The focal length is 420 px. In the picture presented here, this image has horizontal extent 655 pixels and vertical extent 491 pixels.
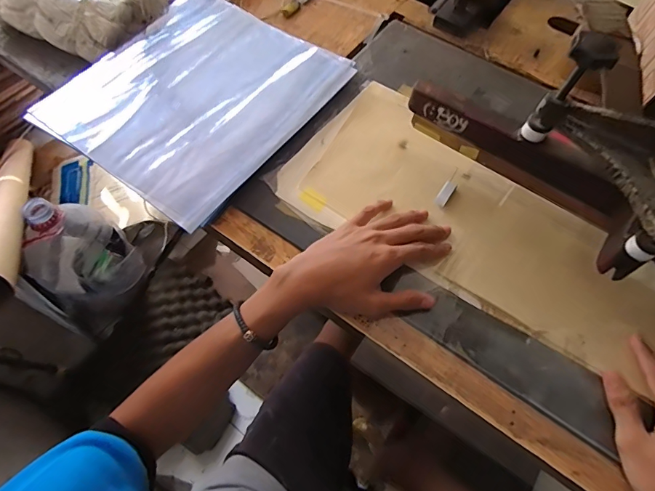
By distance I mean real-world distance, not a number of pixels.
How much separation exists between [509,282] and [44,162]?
1.62 metres

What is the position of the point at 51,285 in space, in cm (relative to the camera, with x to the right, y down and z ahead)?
(-78.6, 11.3, 116.8)

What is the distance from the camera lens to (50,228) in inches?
38.42

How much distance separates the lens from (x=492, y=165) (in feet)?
1.55

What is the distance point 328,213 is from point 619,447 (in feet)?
1.08

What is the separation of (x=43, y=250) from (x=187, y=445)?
667 mm

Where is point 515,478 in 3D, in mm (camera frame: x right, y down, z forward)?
(481, 597, 1106)

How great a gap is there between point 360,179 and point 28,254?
1.06 metres

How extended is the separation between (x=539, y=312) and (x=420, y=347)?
127 millimetres

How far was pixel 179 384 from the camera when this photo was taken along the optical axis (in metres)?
0.41

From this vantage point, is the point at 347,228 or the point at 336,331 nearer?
the point at 347,228

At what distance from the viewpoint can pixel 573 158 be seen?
401 mm

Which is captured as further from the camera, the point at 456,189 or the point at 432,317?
the point at 456,189

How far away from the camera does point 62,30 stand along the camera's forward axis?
557 millimetres

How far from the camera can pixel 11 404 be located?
0.98 m

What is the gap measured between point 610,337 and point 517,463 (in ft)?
2.85

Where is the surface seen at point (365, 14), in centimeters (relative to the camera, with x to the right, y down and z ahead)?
(5.7, -35.3, 64.8)

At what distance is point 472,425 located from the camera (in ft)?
3.53

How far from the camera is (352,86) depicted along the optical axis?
1.847 ft

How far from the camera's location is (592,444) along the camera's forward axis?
37.5 cm

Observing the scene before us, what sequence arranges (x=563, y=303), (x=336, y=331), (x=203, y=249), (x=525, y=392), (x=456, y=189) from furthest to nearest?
(x=203, y=249) > (x=336, y=331) > (x=456, y=189) > (x=563, y=303) > (x=525, y=392)

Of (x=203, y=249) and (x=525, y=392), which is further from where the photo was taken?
(x=203, y=249)

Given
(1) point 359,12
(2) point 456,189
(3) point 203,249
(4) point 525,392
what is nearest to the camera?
(4) point 525,392
